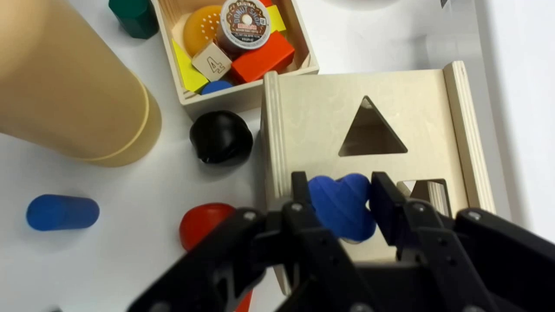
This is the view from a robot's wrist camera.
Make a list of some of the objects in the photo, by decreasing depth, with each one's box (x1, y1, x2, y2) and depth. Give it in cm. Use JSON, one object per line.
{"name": "small wooden tray", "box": [153, 0, 319, 120], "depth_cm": 34.5}
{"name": "yellow wooden block", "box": [266, 5, 286, 32], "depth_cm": 33.9}
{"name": "yellow wooden block", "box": [172, 39, 209, 92], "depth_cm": 31.9}
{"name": "wooden number cube", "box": [192, 41, 232, 81], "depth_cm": 31.7}
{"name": "red plastic object", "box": [232, 31, 295, 83], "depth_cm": 31.7}
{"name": "coffee pod", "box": [217, 0, 271, 55], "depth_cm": 30.2}
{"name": "black round object", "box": [189, 110, 253, 164], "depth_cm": 29.2}
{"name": "red plastic object", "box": [179, 203, 235, 251], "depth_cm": 28.4}
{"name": "wooden shape sorter box", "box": [261, 61, 495, 262], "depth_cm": 22.3}
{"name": "beige cylindrical container", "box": [0, 0, 161, 166], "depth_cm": 17.9}

